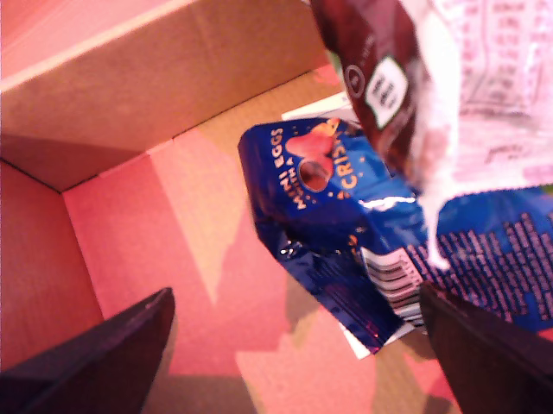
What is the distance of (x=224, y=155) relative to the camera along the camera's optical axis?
0.591 ft

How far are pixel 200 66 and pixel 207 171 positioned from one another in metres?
0.04

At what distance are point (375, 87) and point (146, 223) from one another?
12.0cm

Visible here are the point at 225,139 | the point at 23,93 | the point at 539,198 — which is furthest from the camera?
the point at 225,139

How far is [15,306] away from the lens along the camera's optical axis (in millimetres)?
122

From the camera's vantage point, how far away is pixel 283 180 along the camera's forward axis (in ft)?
0.43

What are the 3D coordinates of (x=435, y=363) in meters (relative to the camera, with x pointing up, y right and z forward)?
(-0.056, 0.056, 0.144)

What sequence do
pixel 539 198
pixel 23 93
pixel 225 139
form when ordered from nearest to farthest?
pixel 539 198
pixel 23 93
pixel 225 139

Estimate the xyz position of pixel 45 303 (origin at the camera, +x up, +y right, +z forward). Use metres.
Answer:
(-0.032, -0.082, 0.136)

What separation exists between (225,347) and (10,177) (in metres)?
0.11

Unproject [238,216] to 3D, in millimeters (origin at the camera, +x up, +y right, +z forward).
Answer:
(-2, -19, 169)

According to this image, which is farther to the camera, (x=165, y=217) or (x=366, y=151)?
(x=165, y=217)

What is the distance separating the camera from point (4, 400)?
6.5 centimetres

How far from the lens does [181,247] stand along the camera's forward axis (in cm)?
16.8

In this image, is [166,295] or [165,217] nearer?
[166,295]

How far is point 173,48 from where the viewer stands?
0.15 m

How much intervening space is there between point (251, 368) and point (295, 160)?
81 mm

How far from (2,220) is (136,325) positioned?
0.07 m

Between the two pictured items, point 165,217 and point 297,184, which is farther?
point 165,217

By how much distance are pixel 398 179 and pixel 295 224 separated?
1.46 inches

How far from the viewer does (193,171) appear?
17.9 cm

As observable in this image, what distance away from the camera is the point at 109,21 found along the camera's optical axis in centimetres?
21.3

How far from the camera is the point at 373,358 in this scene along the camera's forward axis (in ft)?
0.48
